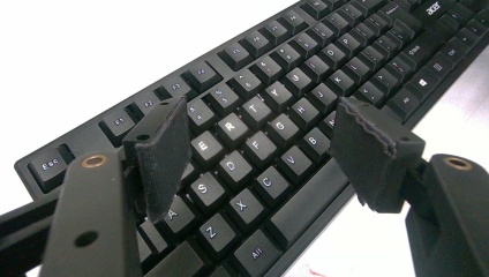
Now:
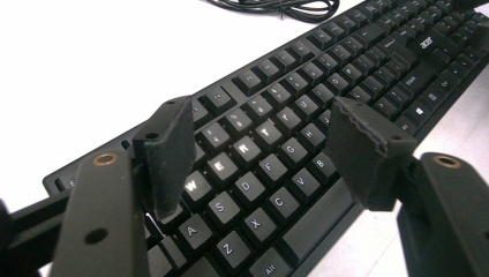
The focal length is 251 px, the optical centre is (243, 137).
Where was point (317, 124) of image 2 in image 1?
[310, 98]
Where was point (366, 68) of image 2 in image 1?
[365, 38]
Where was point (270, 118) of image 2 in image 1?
[259, 93]
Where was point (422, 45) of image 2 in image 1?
[429, 11]
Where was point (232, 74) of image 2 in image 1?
[218, 48]
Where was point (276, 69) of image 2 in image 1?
[265, 41]
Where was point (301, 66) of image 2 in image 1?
[294, 37]
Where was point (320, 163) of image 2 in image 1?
[312, 140]
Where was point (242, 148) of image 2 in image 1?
[228, 126]
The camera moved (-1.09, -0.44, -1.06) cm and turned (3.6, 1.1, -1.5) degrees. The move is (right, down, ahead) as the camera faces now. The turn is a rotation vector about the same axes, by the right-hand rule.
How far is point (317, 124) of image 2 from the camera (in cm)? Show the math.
Same point in image 1: (310, 98)
Lens distortion: small
Corrected for the turn = (310, 98) rotated by (-3.6, -1.1, 1.5) degrees = (305, 116)
Disparity in x = 305 - 317 = -12 px
Pixels from centre = 305 - 243 = 62 px
Depth = (focal length * move right - pixels from centre * move ahead) / disparity = (251 * (-1.09) - 62 * (-1.06)) / (-12) = (-273.59 - (-65.72)) / (-12) = -207.87 / (-12) = 17.3 cm
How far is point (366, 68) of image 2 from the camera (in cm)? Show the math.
Same point in image 1: (365, 38)
Lens distortion: small
Corrected for the turn = (365, 38) rotated by (-3.6, -1.1, 1.5) degrees = (359, 60)
Disparity in y = 60 - 68 = -8 px, too small to triangulate
Estimated depth: about 20.8 cm
